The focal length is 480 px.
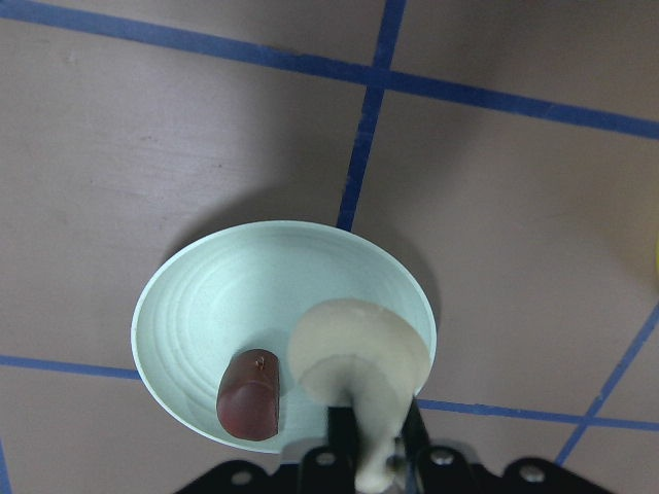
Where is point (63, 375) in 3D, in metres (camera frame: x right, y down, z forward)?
(-0.200, 0.095, 0.350)

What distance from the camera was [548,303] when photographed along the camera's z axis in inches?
13.22

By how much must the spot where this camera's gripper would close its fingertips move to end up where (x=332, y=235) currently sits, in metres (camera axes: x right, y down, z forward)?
(-0.013, -0.065, 0.116)

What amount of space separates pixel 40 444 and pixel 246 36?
36.0 centimetres

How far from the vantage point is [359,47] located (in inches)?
9.72

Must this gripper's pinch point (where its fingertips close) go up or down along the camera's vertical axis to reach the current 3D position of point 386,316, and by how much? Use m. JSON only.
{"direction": "up", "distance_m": 0.032}

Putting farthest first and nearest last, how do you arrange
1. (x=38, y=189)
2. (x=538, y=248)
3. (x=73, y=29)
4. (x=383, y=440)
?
(x=538, y=248)
(x=38, y=189)
(x=73, y=29)
(x=383, y=440)

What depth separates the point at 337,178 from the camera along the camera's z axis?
11.13 inches

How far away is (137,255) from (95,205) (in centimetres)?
4.0

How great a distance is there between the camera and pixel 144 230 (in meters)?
0.29

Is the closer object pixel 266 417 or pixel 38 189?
pixel 38 189

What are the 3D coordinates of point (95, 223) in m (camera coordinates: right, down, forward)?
(-0.146, -0.014, 0.291)

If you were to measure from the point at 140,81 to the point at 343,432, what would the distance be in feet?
0.69

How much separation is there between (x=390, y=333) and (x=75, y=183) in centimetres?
21.3

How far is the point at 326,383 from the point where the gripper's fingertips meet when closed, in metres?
0.02

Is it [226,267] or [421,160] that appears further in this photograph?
[226,267]

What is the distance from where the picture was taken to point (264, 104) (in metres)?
0.26

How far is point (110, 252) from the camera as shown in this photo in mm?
302

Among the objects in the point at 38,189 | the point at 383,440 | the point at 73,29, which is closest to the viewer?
the point at 383,440

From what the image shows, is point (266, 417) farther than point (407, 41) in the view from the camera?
Yes

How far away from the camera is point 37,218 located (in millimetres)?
288

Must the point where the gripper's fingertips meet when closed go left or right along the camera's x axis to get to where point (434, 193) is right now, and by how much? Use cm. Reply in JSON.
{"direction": "right", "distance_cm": 4.9}

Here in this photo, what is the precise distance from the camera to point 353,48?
247 mm

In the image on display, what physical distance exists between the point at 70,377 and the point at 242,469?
0.30m

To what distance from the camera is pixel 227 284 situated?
0.31m

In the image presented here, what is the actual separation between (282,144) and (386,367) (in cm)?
15.6

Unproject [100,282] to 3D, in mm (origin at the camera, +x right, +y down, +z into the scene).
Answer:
(-153, 24, 312)
